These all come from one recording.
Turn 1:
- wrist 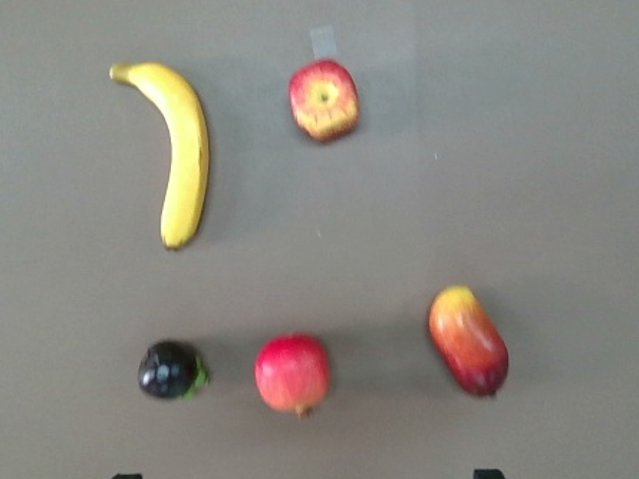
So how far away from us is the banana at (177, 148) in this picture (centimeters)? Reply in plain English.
Close to 55.4 cm.
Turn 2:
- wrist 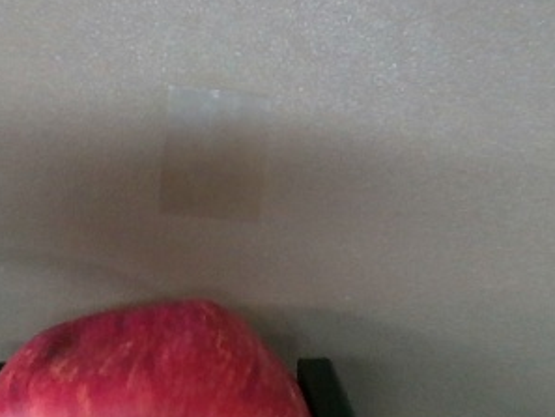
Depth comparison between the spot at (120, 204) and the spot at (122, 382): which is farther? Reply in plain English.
The spot at (120, 204) is farther.
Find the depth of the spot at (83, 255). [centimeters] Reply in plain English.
Roughly 16.6 cm from the viewpoint.
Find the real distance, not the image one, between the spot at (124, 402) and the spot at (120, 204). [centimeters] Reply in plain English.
That's roughly 5.6 cm.
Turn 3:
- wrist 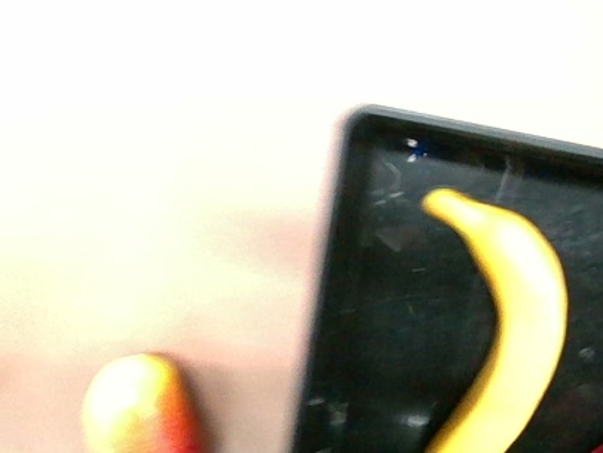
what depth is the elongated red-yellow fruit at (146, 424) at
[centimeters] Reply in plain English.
36.2 cm.
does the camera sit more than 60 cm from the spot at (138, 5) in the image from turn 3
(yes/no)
no
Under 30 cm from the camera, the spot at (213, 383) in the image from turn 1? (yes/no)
no
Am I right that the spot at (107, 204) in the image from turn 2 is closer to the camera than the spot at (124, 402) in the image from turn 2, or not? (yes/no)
no
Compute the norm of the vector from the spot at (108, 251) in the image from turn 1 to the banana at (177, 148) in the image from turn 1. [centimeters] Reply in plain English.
Looks like 14.6 cm.
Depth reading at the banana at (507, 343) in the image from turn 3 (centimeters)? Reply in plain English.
31.1 cm from the camera.
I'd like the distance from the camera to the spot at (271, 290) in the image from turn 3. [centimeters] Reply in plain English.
About 37.2 cm from the camera.
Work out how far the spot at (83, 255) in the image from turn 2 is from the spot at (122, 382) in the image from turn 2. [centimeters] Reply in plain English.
It comes to 5.0 cm.
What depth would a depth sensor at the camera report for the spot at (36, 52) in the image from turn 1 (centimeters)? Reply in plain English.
Around 58.5 cm.
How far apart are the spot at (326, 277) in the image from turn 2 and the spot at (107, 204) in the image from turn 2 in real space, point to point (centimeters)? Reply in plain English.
Approximately 5.3 cm.
